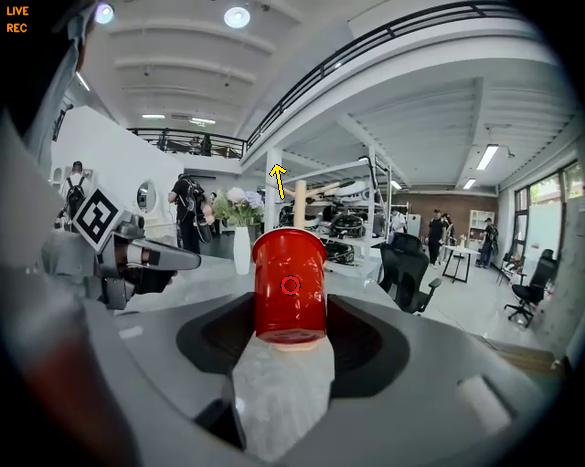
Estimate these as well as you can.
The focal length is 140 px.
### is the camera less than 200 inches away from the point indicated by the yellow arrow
Yep.

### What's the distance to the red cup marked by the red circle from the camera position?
3.5 inches.

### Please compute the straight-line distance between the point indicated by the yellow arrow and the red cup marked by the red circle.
117.5 inches.

